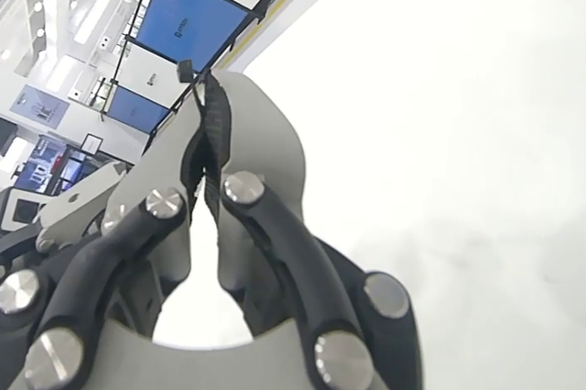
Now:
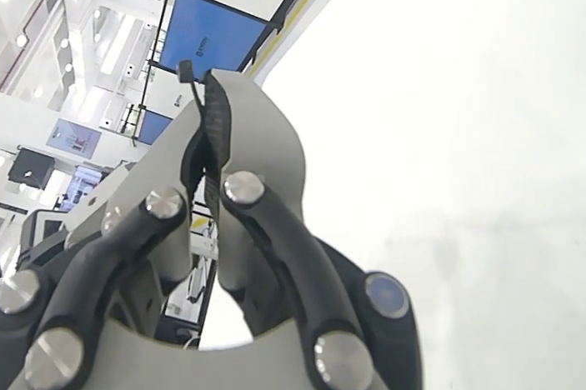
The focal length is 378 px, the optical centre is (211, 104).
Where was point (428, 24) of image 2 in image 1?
[420, 36]
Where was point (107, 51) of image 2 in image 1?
[82, 20]
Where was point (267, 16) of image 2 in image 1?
[250, 4]
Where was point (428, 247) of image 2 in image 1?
[398, 258]
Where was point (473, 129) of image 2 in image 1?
[454, 147]
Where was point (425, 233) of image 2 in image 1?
[396, 244]
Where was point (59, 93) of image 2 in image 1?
[28, 58]
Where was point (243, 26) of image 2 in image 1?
[225, 11]
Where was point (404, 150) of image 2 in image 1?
[383, 159]
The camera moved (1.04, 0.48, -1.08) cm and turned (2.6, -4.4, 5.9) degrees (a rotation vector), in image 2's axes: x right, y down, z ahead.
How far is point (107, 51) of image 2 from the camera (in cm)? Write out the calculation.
Match in image 1: (82, 20)
Lens distortion: small
Corrected for the turn = (82, 20) rotated by (-2.6, 4.4, -5.9) degrees = (108, 51)
Parallax in x = 108 - 107 = 1 px, too small to triangulate
Depth: about 805.8 cm
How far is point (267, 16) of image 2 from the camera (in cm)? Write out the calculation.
Match in image 1: (250, 4)
Lens distortion: small
Corrected for the turn = (250, 4) rotated by (-2.6, 4.4, -5.9) degrees = (269, 16)
Parallax in x = 269 - 267 = 2 px, too small to triangulate
Depth: about 324.5 cm
